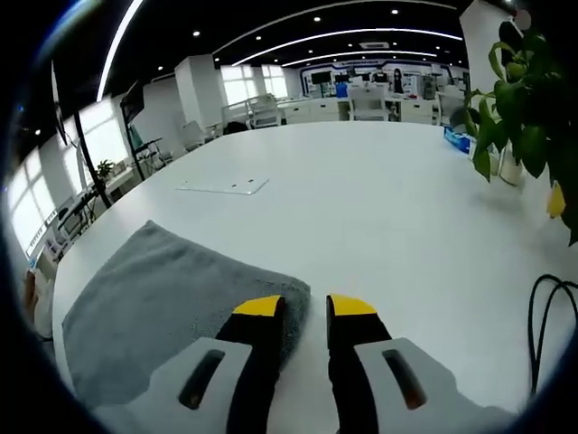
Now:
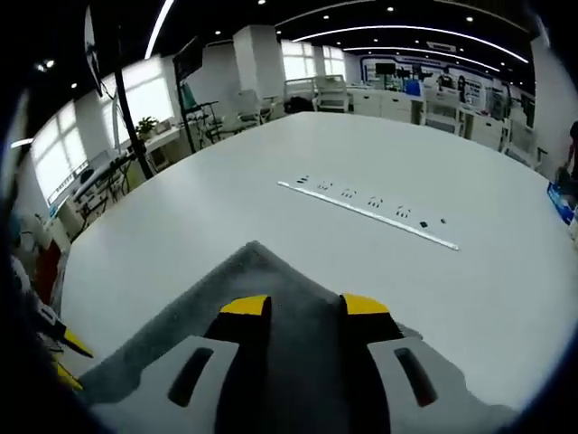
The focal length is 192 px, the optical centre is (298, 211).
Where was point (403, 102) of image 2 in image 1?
[330, 106]
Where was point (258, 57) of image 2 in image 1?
[198, 88]
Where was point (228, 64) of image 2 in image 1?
[172, 99]
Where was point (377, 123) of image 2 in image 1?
[269, 131]
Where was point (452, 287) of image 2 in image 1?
[231, 212]
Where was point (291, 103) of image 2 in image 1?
[228, 128]
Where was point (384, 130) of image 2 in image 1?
[268, 135]
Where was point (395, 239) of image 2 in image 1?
[213, 197]
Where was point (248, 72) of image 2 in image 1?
[191, 104]
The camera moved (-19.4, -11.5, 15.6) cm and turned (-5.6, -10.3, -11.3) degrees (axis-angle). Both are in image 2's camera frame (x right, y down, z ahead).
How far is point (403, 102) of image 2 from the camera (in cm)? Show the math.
Match in image 1: (330, 106)
Lens distortion: too large to triangulate
Depth by eye ≈ 178.5 cm
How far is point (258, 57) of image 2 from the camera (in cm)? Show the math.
Match in image 1: (198, 88)
Lens distortion: too large to triangulate
Depth by eye ≈ 310.1 cm
